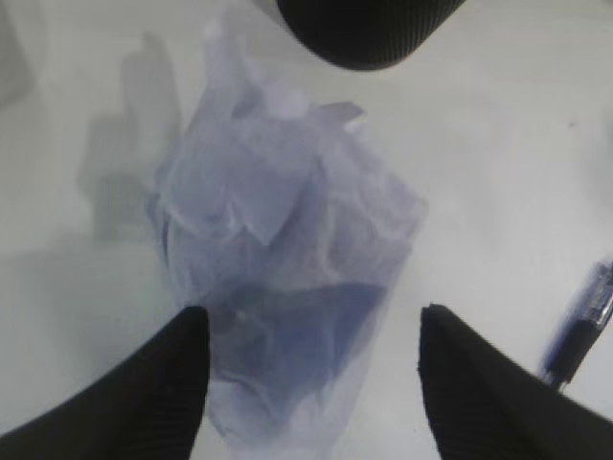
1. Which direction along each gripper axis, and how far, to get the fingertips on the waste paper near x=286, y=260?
Left 1 centimeter, up 2 centimeters, forward 0 centimeters
